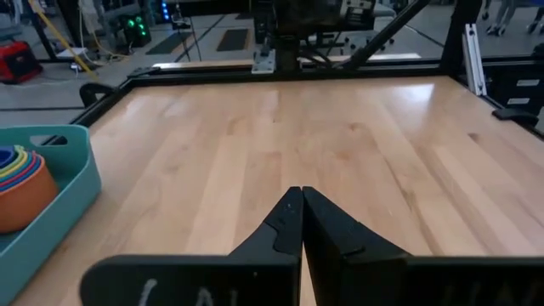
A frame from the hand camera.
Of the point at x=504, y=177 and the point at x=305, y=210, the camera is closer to the point at x=305, y=210.
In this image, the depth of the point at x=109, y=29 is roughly 158.1 inches.
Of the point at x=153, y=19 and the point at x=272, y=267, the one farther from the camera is the point at x=153, y=19.
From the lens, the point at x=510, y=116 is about 16.9 inches away.
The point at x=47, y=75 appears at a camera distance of 137.1 inches.
